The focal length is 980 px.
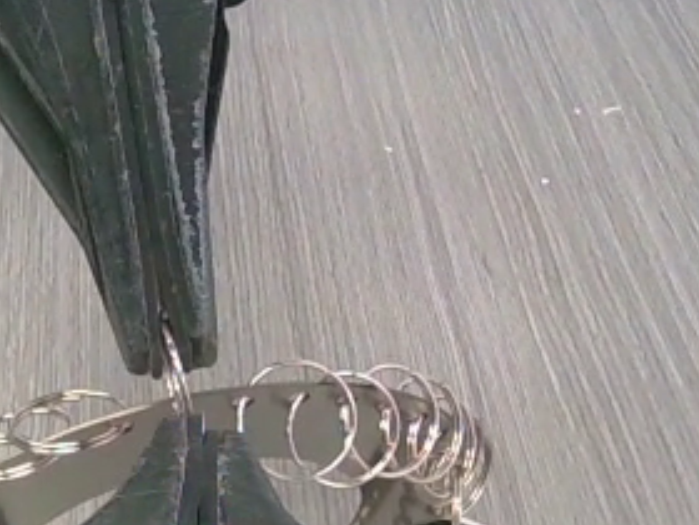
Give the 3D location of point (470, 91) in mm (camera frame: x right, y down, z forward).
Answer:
(57, -83, 499)

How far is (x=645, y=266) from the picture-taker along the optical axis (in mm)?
439

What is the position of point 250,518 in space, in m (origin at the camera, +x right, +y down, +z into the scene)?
(-0.011, 0.027, 0.103)

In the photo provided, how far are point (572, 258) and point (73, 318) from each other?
0.697ft

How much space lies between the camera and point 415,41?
0.519 metres

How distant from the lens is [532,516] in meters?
0.351

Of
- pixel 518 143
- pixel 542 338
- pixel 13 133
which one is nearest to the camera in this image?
pixel 13 133

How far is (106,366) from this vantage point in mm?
366

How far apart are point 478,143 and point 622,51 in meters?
0.113

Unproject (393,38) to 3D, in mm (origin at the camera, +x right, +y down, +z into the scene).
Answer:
(21, -114, 518)

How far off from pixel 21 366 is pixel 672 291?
0.270 m

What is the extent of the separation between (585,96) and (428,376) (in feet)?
0.640

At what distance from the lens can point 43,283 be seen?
1.269ft

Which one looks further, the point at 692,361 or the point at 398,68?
the point at 398,68

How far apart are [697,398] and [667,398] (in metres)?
0.012

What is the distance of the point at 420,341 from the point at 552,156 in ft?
0.432

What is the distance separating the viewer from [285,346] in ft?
1.258

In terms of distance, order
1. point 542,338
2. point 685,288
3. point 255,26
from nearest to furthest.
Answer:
1. point 542,338
2. point 685,288
3. point 255,26

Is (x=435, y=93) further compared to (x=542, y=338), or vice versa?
(x=435, y=93)

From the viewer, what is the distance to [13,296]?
0.380 meters

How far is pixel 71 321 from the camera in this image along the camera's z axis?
37.7 centimetres

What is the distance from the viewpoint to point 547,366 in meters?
0.396
